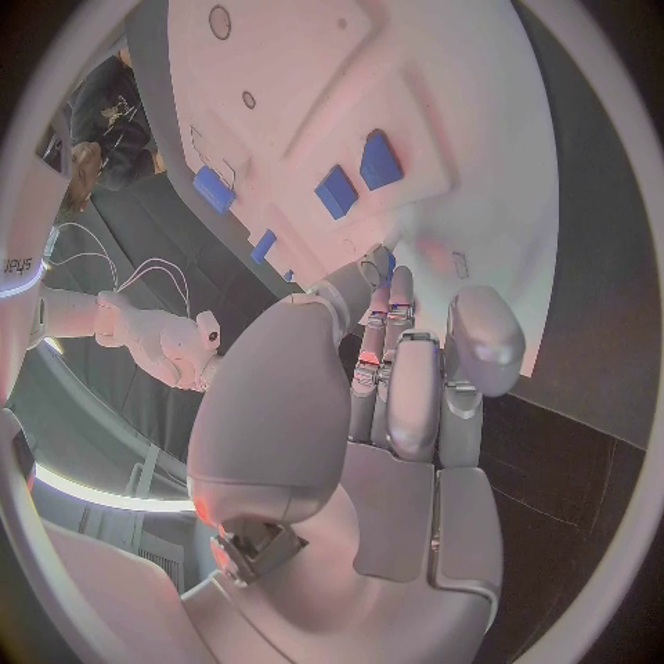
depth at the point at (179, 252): 95.4 cm
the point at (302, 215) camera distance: 17.5 cm
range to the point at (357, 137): 7.9 cm
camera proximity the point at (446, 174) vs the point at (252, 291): the point at (446, 174)
